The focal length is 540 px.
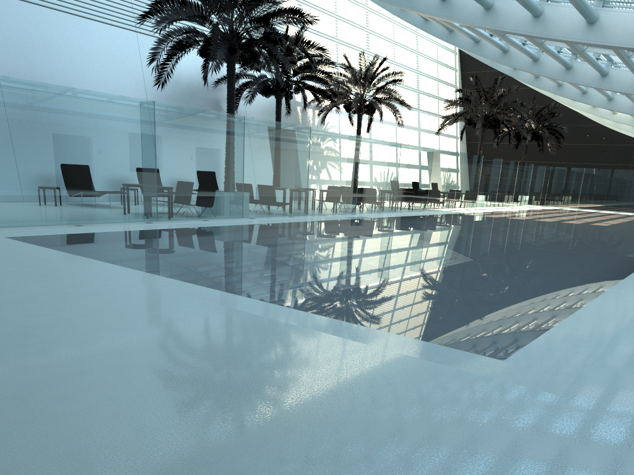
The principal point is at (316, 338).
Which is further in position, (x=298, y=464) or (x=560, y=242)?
(x=560, y=242)

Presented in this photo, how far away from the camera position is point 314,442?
2.75 metres

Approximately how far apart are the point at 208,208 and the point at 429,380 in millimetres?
11468

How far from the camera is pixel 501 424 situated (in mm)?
3080

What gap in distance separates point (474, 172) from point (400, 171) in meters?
7.51

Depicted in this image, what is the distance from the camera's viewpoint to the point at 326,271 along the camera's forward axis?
7815 millimetres

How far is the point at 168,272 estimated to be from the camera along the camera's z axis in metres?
7.09

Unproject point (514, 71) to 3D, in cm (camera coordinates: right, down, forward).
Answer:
(775, -1048, 2121)

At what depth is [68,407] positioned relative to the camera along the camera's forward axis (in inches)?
117

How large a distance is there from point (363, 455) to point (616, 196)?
38.9 metres

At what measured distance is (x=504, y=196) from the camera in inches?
1226

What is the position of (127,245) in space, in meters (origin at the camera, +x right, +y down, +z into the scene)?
(-3.22, -1.58, 9.20)

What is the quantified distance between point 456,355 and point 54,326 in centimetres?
327

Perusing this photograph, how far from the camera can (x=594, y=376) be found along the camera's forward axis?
3.96 m

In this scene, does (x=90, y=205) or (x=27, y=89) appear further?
(x=90, y=205)

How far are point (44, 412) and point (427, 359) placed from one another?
2661 millimetres

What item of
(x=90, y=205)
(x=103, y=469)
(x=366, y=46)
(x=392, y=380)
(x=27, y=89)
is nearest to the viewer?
(x=103, y=469)

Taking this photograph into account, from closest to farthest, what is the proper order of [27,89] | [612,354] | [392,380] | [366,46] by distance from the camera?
[392,380], [612,354], [27,89], [366,46]

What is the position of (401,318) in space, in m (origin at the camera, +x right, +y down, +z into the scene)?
(0.85, -0.19, 5.45)

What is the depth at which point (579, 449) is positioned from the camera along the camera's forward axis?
2836 mm

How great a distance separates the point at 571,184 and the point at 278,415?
129 feet

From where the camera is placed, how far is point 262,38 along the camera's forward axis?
46.6 feet

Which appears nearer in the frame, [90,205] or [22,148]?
[22,148]
